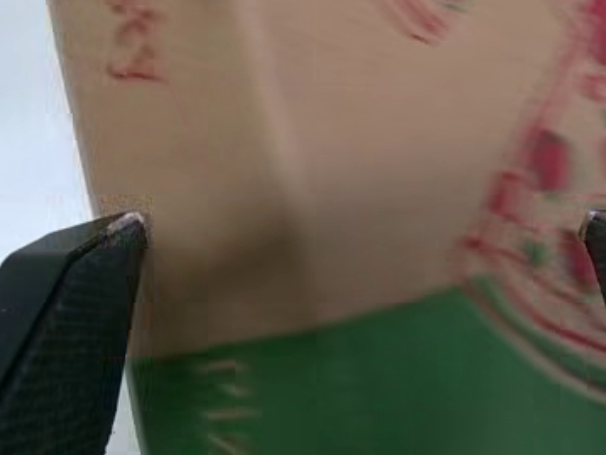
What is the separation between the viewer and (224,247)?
10.0cm

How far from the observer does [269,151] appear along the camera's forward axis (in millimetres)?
99

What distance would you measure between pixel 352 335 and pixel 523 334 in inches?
1.23

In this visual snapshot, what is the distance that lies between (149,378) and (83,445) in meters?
0.03

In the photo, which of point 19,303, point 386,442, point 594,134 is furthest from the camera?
point 594,134

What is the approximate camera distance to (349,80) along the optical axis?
10.4 centimetres

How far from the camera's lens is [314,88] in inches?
4.03

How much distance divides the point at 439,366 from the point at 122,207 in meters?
0.06

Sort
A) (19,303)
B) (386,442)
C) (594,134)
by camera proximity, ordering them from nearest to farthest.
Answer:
(19,303) → (386,442) → (594,134)

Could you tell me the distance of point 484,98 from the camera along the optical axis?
117 millimetres

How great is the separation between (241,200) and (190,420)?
0.04m

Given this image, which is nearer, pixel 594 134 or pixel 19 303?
pixel 19 303

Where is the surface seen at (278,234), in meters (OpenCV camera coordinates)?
(-0.003, 0.001, 0.097)

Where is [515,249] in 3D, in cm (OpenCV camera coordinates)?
(3.6, 0.4, 11.2)

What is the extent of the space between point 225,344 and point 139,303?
0.055ft

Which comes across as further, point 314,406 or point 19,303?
point 314,406

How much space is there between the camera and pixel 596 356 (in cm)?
11.3

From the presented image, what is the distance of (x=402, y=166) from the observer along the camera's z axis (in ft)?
0.34

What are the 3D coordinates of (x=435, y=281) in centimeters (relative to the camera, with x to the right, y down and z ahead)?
(2.1, 0.8, 10.4)

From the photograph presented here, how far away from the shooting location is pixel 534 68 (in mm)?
123

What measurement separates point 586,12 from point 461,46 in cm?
3.7

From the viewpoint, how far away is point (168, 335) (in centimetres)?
10.7

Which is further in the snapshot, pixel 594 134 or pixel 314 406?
pixel 594 134
